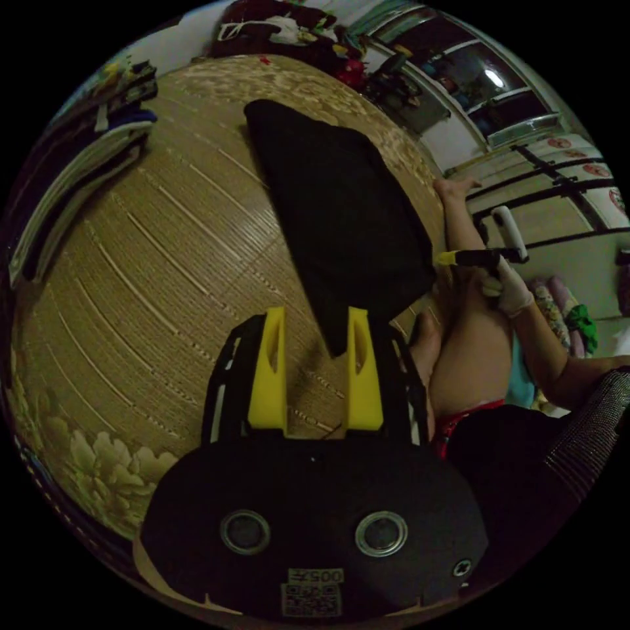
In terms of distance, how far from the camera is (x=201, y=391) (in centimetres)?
19.3

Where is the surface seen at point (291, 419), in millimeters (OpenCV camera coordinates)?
(-36, 141, 244)

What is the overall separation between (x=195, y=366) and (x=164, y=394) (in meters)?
0.06

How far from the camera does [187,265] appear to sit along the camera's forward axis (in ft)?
0.63

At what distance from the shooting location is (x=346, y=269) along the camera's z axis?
29.2 cm

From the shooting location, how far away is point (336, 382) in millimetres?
286

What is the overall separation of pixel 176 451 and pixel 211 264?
10.09 inches

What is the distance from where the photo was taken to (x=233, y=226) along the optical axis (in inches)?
8.71

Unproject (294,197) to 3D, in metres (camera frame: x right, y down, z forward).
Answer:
(-0.035, -0.195, 0.252)

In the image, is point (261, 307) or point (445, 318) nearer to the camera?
point (261, 307)

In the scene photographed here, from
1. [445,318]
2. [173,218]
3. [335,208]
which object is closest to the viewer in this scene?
[173,218]

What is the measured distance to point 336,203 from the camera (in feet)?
0.94

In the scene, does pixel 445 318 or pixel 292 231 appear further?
pixel 445 318

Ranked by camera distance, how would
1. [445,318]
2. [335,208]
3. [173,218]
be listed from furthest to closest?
1. [445,318]
2. [335,208]
3. [173,218]

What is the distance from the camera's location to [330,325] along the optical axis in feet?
0.92

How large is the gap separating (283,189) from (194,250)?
0.535 ft

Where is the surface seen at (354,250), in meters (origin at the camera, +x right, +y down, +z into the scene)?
(0.066, -0.122, 0.300)

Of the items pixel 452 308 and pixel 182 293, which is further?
pixel 452 308

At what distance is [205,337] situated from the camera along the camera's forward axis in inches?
7.88

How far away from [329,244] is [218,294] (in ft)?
0.59

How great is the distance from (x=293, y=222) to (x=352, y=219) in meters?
0.11

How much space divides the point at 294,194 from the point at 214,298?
0.654ft

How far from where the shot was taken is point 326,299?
277 mm
